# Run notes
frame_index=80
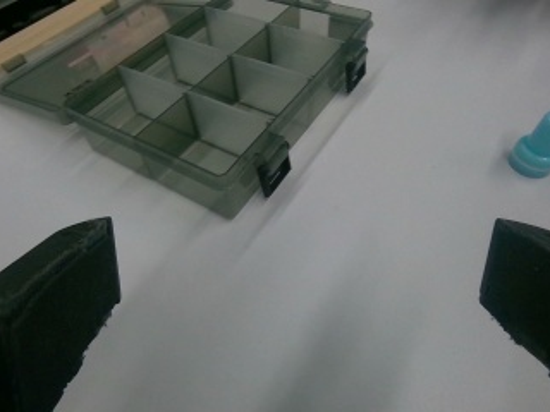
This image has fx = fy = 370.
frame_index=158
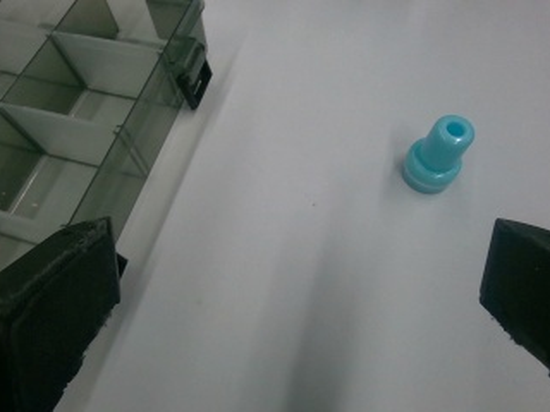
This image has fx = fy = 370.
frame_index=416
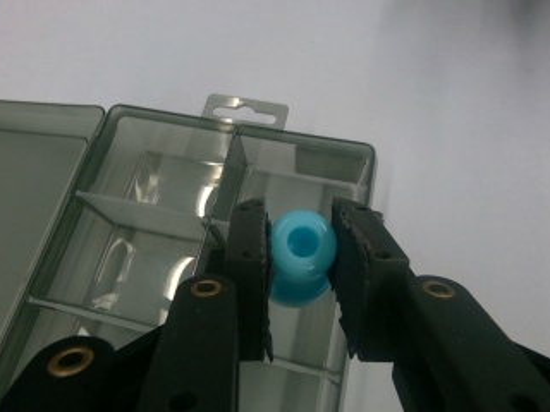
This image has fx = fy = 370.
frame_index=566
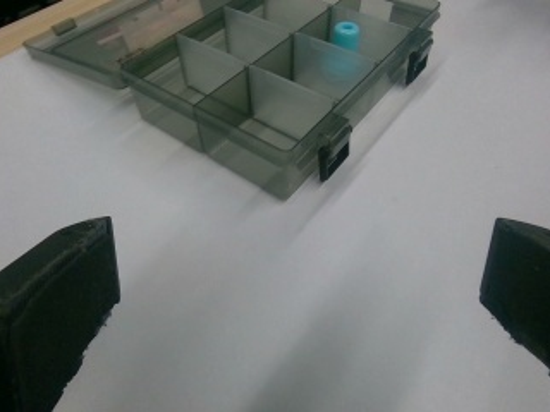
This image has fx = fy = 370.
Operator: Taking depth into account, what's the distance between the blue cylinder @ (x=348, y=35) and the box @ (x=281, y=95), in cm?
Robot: 7.8 cm.
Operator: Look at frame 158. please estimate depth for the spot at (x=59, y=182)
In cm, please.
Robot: 19.6 cm.
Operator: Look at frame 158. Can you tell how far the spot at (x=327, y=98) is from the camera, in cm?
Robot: 22.2 cm.
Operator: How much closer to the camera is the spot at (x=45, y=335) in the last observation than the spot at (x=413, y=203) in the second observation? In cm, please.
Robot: 13.2 cm.
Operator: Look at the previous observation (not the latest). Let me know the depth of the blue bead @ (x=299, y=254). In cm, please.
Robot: 10.2 cm.
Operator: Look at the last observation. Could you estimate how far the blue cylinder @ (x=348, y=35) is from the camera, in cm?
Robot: 26.1 cm.
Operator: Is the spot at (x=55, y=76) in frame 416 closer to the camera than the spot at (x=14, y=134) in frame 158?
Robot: No.
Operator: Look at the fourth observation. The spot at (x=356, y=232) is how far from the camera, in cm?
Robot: 20.9 cm.
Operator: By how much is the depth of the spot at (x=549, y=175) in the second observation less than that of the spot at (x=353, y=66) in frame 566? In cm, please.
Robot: 4.2 cm.
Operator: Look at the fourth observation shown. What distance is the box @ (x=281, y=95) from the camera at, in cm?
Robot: 22.7 cm.
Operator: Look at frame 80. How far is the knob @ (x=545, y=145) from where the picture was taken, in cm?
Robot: 22.2 cm.
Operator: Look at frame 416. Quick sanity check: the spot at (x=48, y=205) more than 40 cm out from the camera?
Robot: No.
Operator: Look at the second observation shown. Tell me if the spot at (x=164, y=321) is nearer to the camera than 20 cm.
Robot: Yes.
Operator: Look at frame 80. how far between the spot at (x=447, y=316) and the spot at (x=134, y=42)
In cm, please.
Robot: 34.9 cm.
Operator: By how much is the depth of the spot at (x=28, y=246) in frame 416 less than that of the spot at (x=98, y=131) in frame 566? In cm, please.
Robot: 5.7 cm.
